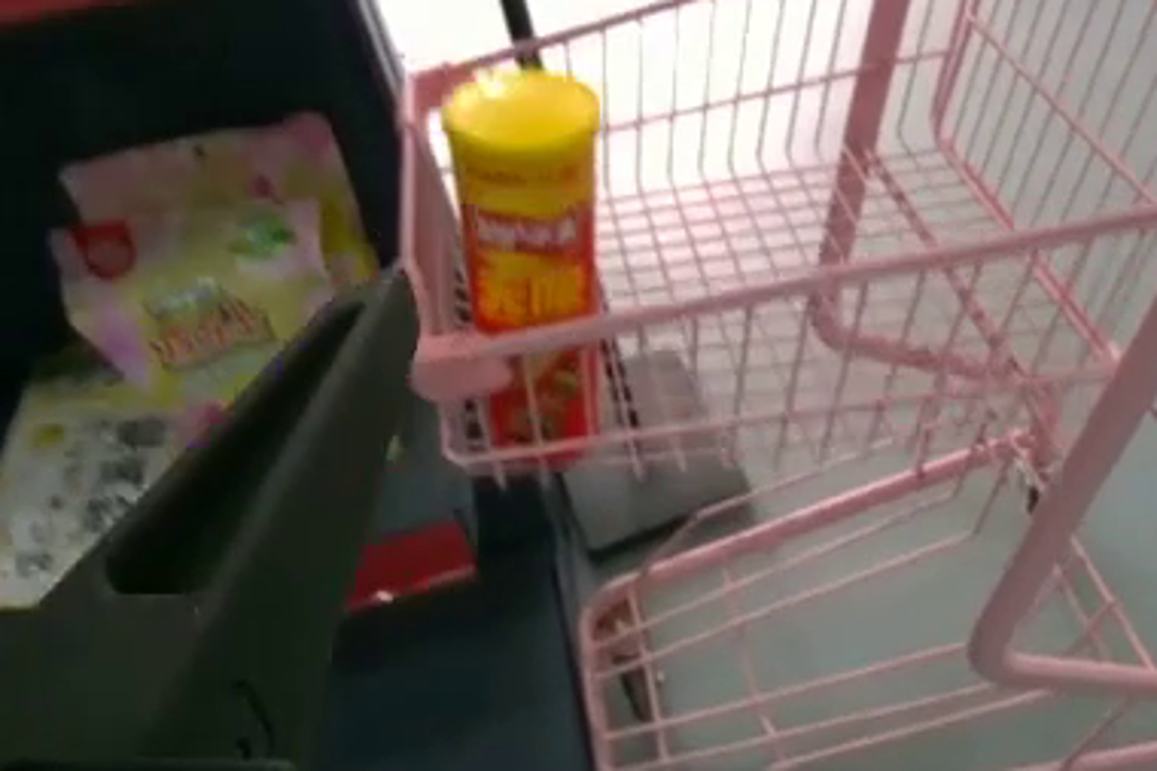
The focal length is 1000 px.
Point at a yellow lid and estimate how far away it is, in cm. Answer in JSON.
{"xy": [522, 114], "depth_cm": 43.4}
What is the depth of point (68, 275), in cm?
62.0
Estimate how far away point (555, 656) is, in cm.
102.5
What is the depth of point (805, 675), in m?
1.13
